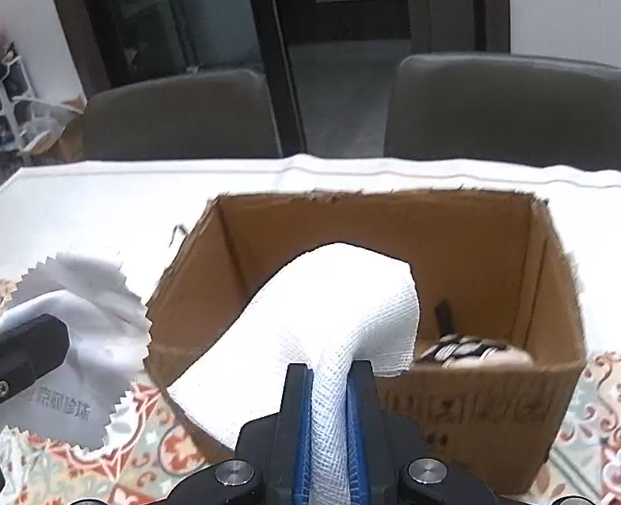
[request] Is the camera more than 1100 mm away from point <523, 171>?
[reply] No
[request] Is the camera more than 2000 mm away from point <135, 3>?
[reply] No
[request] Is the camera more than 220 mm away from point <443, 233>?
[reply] Yes
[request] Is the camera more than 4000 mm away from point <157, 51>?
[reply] No
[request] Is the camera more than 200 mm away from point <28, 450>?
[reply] Yes
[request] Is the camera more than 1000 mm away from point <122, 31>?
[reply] Yes
